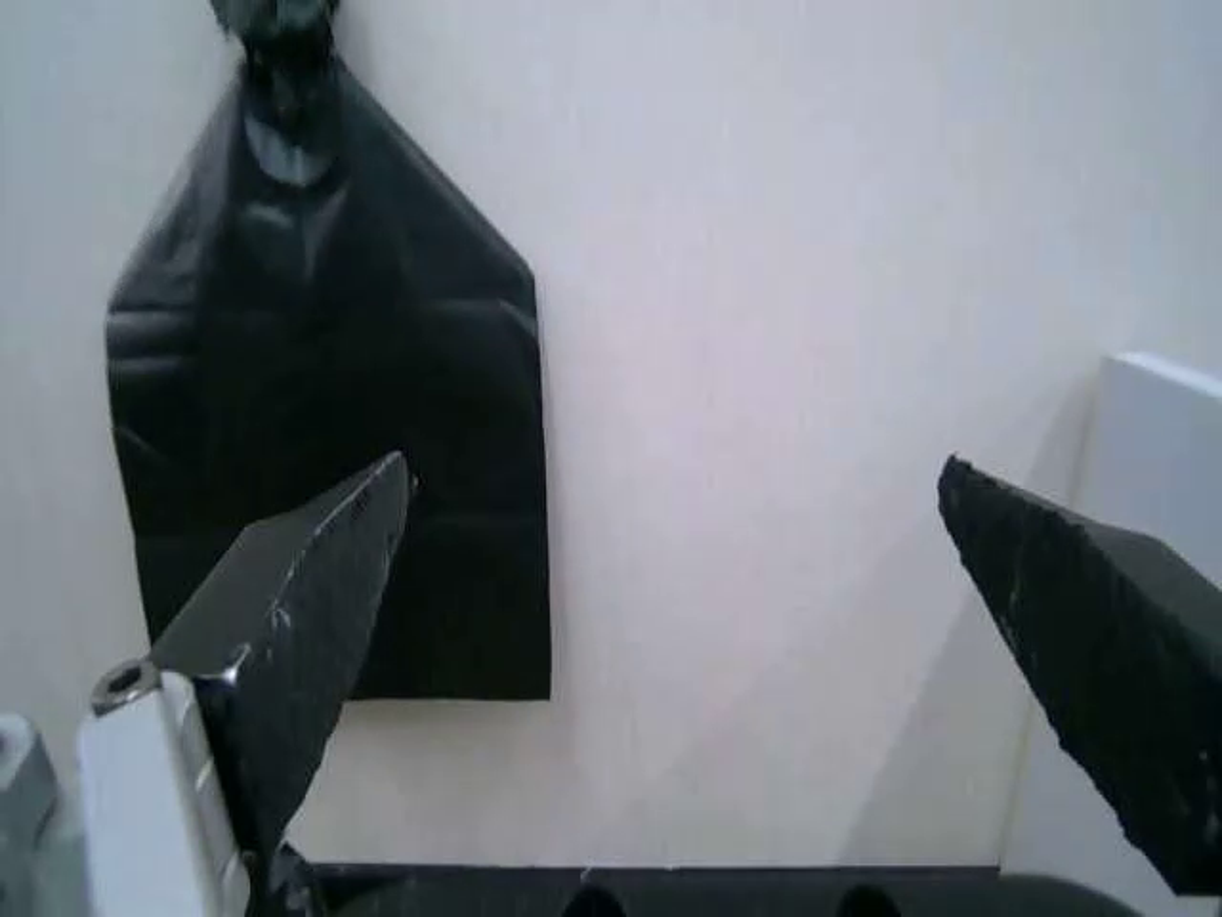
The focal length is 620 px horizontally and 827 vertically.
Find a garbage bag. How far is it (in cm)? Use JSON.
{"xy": [319, 314], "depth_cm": 41.2}
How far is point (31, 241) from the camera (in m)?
0.43
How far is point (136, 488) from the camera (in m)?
0.44
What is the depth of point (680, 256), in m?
0.41
